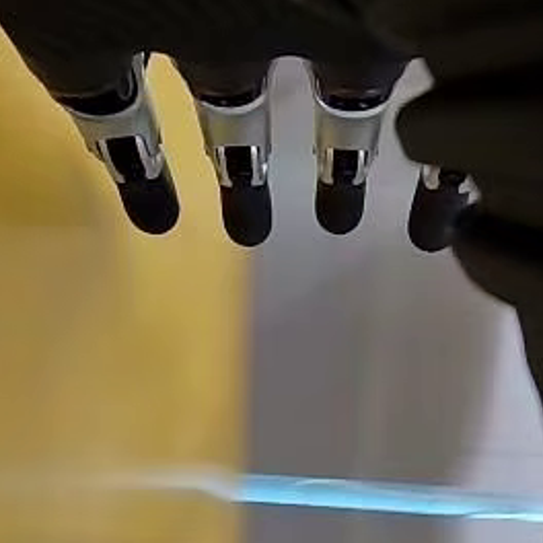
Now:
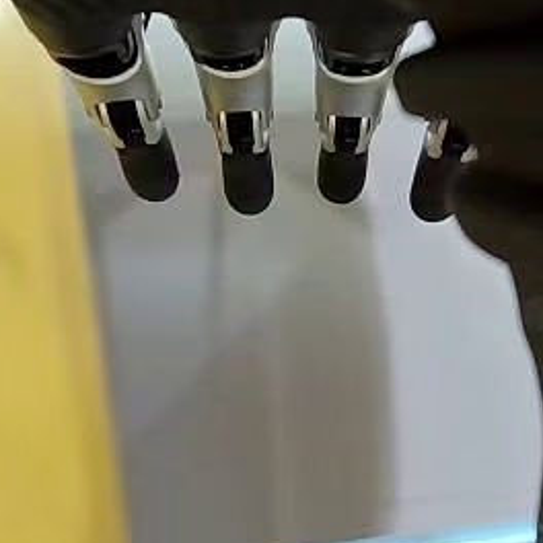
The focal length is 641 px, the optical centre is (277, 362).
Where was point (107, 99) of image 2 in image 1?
on the gripper
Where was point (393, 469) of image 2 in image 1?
[487, 422]
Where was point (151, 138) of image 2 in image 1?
on the gripper
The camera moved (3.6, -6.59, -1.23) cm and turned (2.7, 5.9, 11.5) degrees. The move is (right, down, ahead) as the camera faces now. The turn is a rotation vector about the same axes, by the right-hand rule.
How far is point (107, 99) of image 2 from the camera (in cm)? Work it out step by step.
In image 1: it moves with the camera, so can't triangulate
Depth ≈ 13.6 cm
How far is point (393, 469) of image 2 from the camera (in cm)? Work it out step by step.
In image 1: (487, 422)
Lens distortion: small
Corrected for the turn = (487, 422) rotated by (-2.7, -5.9, -11.5) degrees = (428, 415)
Parallax in y = 415 - 469 = -54 px
Pixels from centre = 415 - 362 = 53 px
Depth = (focal length * move down - pixels from centre * move ahead) / parallax = (641 * (-6.59) - 53 * (-1.23)) / (-54) = (-4224.19 - (-65.19)) / (-54) = -4159 / (-54) = 77.0 cm
